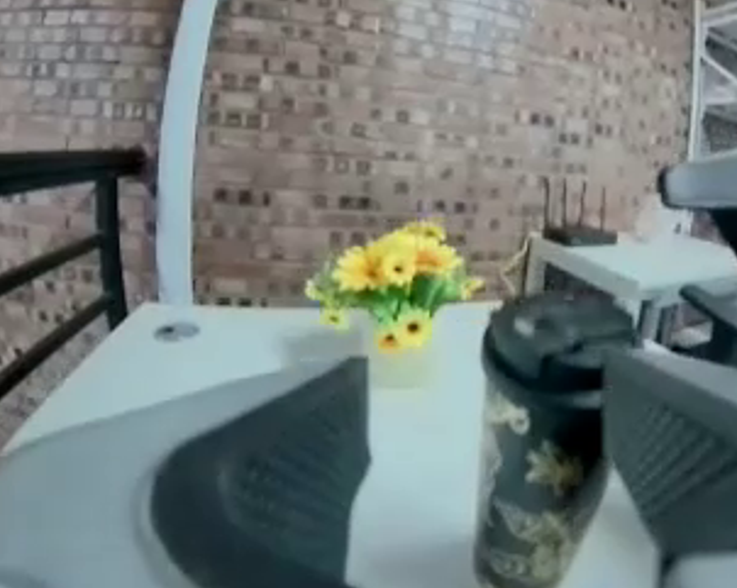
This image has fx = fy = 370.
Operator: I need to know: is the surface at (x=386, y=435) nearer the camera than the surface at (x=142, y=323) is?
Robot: yep
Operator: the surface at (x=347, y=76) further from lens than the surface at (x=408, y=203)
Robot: nope
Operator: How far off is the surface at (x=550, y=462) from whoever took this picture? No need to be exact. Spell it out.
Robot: one hundred sixty-one millimetres
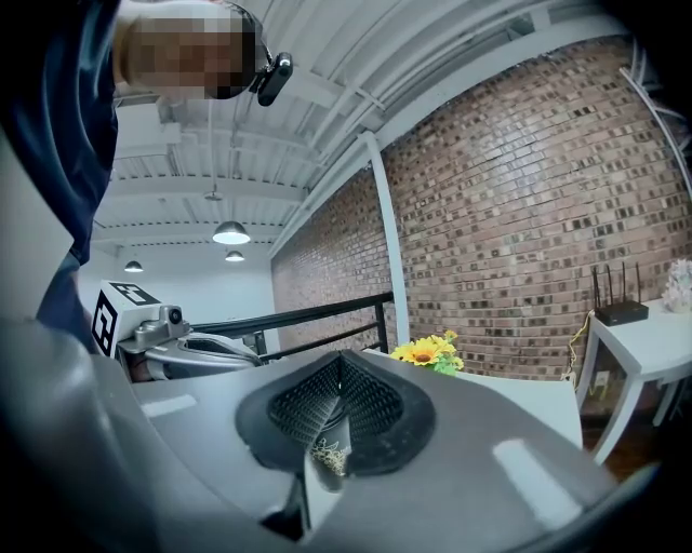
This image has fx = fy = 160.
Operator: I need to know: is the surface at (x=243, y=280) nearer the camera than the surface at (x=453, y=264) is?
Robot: nope
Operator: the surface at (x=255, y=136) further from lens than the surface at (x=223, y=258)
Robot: nope
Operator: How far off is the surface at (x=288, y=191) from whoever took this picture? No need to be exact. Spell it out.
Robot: two thousand five hundred eighty-three millimetres
